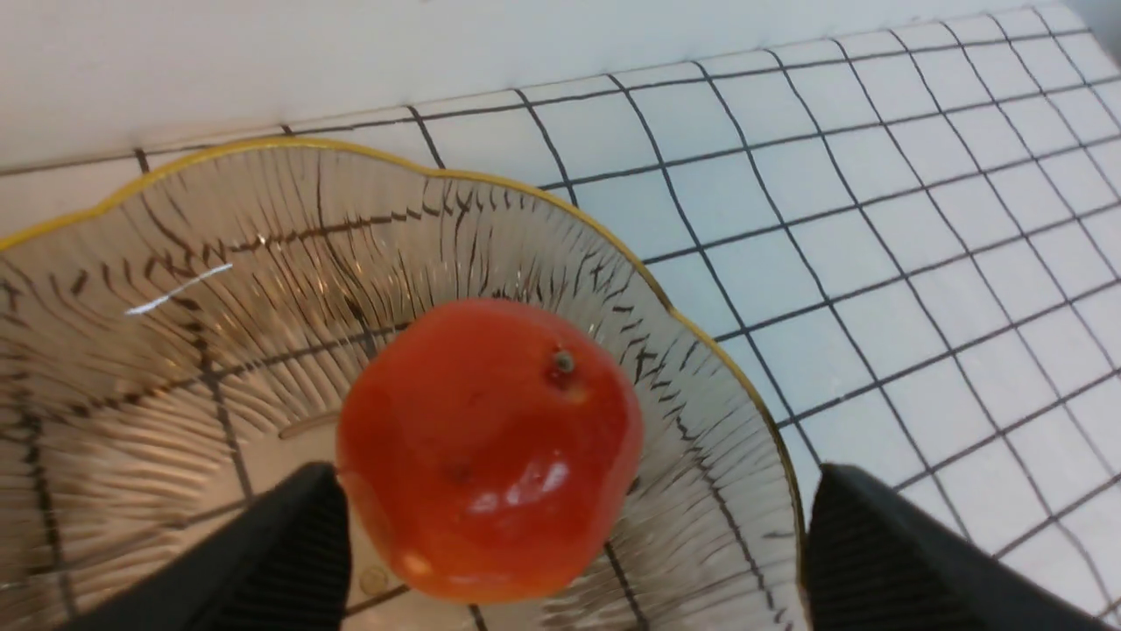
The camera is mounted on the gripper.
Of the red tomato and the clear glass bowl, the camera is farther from the clear glass bowl.
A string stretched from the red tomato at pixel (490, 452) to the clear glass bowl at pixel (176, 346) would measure 12.0 cm.
